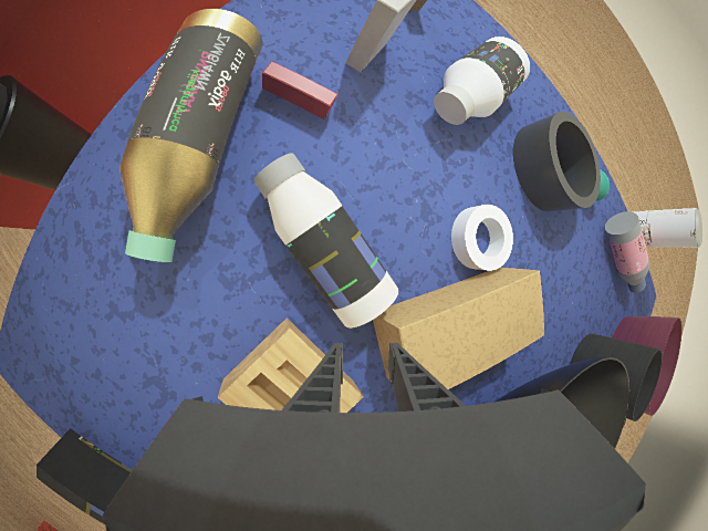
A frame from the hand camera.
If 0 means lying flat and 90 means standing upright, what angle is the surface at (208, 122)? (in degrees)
49°

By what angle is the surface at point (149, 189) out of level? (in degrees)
30°

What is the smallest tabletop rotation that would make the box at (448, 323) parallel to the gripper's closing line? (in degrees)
15°

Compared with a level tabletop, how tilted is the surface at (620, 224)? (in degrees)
90°

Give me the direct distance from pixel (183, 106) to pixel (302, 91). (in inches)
3 in

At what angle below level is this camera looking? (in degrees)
74°

